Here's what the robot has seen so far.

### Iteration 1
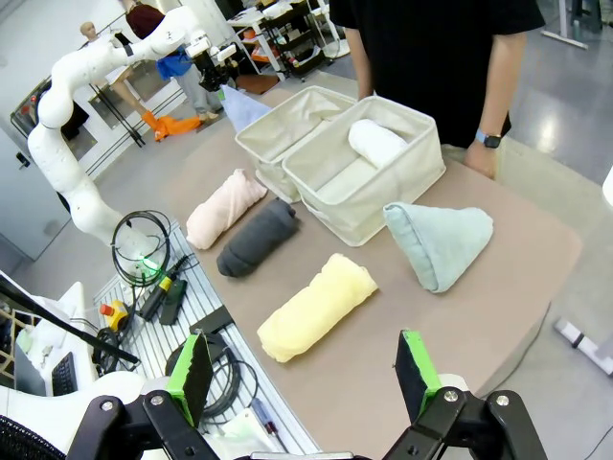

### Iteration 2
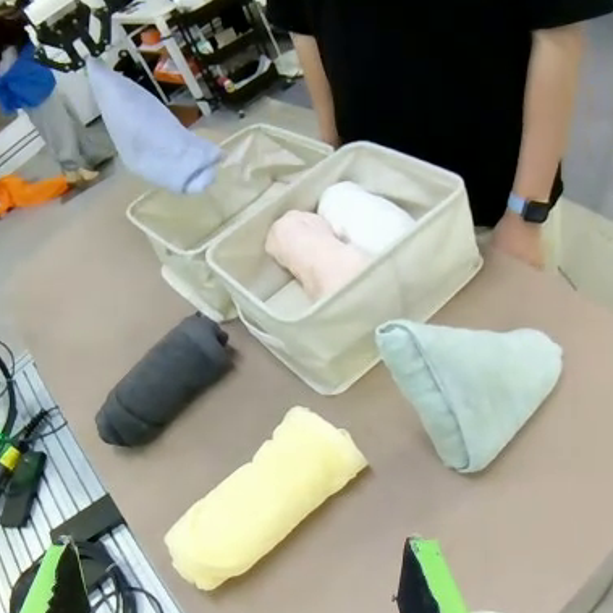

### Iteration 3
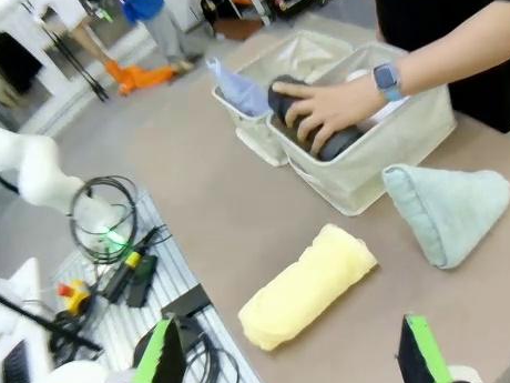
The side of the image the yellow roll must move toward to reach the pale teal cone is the right.
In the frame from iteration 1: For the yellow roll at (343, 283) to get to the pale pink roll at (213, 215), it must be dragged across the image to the left.
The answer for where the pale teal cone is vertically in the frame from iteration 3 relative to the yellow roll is up.
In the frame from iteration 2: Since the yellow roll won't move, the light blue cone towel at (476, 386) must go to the left in the image to meet it.
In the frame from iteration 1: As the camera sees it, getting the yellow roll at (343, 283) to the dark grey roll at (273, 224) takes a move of 135 millimeters left, 106 millimeters up and 159 millimeters forward.
